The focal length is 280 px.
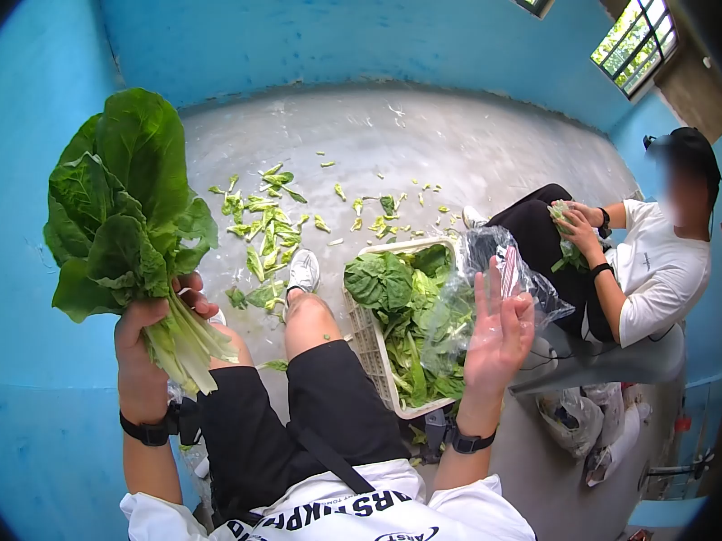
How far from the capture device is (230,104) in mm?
1274

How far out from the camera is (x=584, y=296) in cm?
66.9

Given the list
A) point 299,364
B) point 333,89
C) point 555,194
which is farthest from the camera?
point 333,89

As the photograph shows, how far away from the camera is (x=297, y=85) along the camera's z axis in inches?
55.51

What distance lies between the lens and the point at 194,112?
3.868ft

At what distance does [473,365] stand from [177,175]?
363 millimetres

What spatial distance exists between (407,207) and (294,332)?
3.184 ft

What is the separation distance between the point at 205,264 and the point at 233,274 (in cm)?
12.5

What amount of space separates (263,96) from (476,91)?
69.68 inches

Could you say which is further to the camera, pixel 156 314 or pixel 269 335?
pixel 269 335

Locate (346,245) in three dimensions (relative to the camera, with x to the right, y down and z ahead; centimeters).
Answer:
(-6.1, -10.5, 116.0)

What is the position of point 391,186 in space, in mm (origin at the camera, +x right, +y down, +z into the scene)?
(154, -414, 1319)

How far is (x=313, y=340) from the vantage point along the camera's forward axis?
0.479 meters

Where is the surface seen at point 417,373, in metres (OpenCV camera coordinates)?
(0.167, 0.302, 0.765)

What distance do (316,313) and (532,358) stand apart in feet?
3.402

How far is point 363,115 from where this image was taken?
4.819ft

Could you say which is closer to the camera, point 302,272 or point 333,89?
point 302,272

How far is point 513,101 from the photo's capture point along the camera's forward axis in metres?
2.078

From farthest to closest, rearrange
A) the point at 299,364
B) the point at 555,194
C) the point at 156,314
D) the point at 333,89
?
the point at 333,89 > the point at 555,194 > the point at 299,364 > the point at 156,314

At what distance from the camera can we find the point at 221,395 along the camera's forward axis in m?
0.403

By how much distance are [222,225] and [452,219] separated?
1.073 m

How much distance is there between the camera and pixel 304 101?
1385 mm
